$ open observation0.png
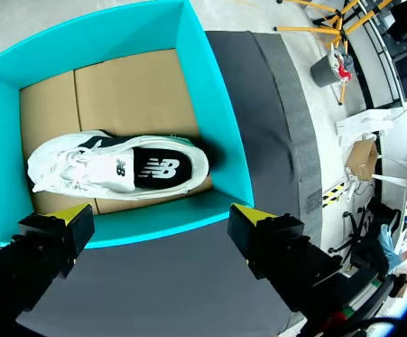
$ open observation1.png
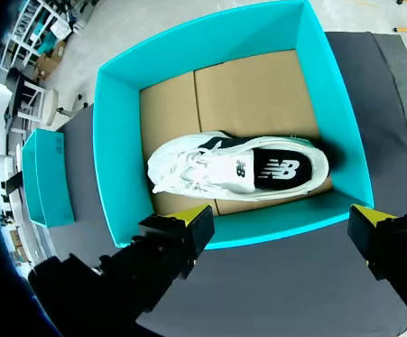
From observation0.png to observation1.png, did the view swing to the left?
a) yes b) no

a) yes

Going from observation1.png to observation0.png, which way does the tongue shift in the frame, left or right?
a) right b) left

b) left

